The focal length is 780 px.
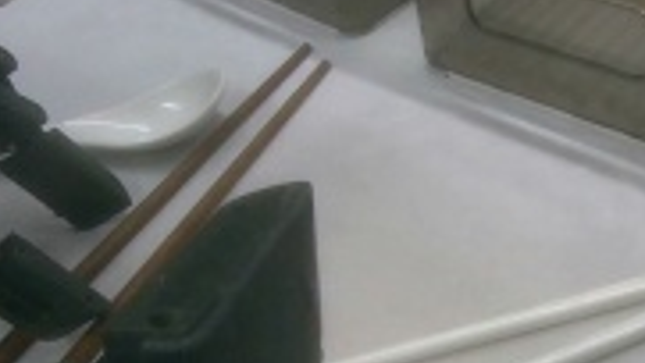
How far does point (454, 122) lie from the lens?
32.6 centimetres

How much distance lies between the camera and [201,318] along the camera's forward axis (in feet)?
0.228

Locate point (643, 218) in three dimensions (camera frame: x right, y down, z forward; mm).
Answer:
(116, 14, 265)

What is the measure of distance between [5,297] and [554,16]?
214 mm

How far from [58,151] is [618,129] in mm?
212

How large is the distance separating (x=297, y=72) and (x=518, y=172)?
127 mm

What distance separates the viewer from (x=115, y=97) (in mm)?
392

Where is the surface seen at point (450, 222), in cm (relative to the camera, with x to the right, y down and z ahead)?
(4.8, 1.5, 28.6)

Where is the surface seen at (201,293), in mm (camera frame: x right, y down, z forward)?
(-10, 10, 73)

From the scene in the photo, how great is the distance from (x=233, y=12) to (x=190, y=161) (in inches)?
4.58

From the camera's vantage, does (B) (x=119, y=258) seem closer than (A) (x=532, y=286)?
No

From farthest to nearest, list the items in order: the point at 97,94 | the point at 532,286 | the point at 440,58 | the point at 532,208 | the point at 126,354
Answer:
1. the point at 97,94
2. the point at 440,58
3. the point at 532,208
4. the point at 532,286
5. the point at 126,354

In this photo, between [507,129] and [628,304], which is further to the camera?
[507,129]

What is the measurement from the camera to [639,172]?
11.05 inches

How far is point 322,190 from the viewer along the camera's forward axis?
315mm

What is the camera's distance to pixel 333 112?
0.349 m

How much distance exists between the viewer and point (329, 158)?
12.90 inches

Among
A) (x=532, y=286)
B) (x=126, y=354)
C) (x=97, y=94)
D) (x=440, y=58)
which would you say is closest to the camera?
(x=126, y=354)

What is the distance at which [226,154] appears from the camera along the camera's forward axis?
34.4 centimetres

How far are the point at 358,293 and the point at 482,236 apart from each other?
4.9cm

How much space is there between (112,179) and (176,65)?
0.098m

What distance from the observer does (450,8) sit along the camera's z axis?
32.2 cm

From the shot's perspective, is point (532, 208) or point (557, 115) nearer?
point (532, 208)
